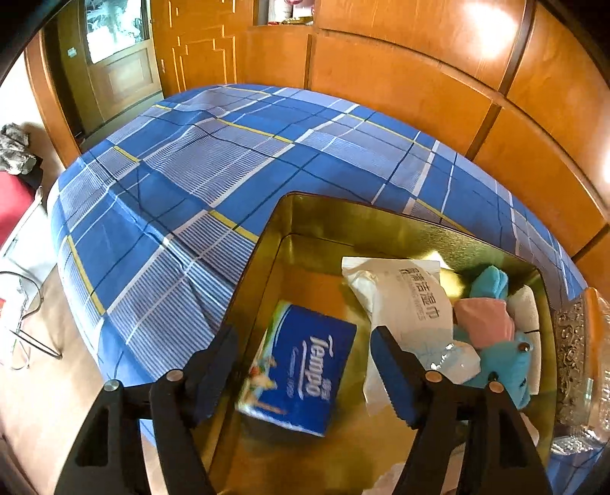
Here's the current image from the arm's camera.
Q: In this picture, how far from the camera is the spot at pixel (321, 323) in millimeters?
A: 138 mm
Q: In this picture, how far from the camera is the spot at pixel (338, 269) in millimeters?
A: 196 mm
Q: In this picture, how far from the camera is the blue plaid sheet near (183, 175) in millimeters?
A: 247 mm
Q: In this picture, how far from the camera is the gold tin box near (266, 243) in millimeters?
A: 159 mm
Q: In this picture, how far from the camera is the blue Tempo tissue pack near (297, 373) in millimeters?
A: 120 mm
